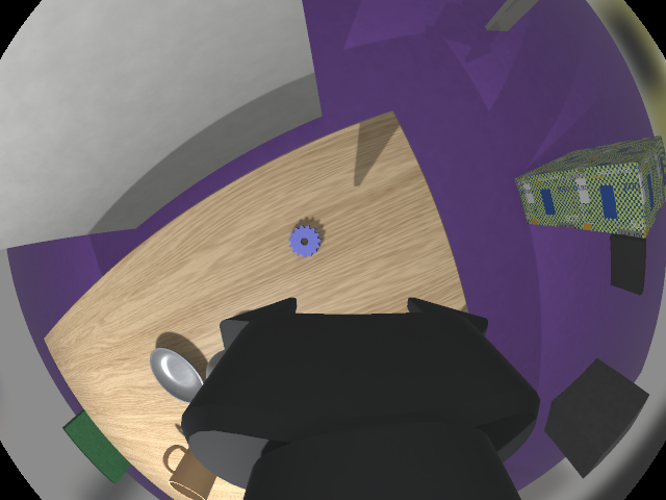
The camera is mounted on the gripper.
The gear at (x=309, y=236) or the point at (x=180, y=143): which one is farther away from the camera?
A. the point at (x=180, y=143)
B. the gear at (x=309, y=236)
A
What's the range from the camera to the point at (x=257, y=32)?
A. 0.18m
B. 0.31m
B
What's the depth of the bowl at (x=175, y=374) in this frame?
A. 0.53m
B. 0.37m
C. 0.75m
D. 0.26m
D
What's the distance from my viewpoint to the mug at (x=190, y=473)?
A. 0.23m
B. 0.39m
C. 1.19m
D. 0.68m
A
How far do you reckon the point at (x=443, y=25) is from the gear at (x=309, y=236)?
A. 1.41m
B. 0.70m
A
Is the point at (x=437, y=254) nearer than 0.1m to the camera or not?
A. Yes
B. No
B
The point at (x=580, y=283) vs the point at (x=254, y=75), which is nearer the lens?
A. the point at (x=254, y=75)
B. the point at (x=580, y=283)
A
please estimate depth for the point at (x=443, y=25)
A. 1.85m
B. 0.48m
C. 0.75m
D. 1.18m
C
